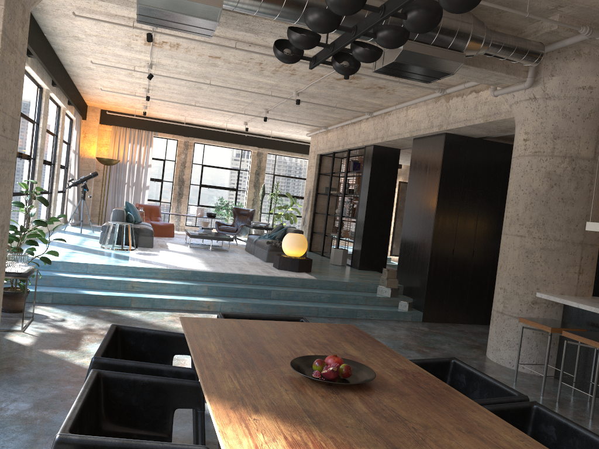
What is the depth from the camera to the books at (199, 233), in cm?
1109.9
